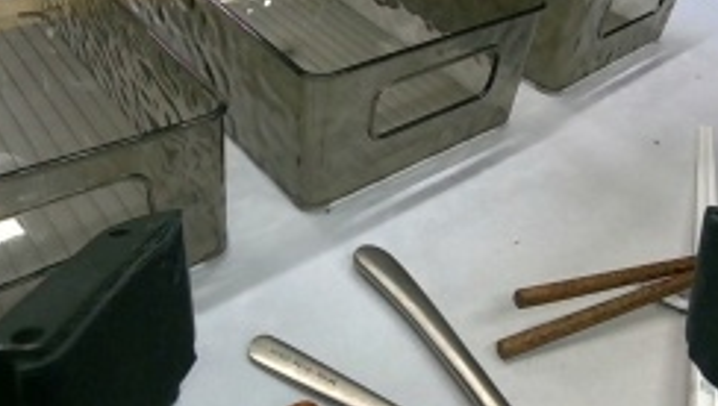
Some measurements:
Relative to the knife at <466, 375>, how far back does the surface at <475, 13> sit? Relative to the camera, the surface at <475, 13> is deeper than the knife at <466, 375> by 128 millimeters.
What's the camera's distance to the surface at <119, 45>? Measured from the camera, the surface at <119, 45> is 313 millimeters away.
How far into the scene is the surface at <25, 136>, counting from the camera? Seen from the camera, the surface at <25, 136> lies at a depth of 328 millimeters.
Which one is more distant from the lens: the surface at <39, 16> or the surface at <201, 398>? Comparing how far the surface at <39, 16> and the surface at <201, 398> are from the camera, the farther is the surface at <39, 16>.
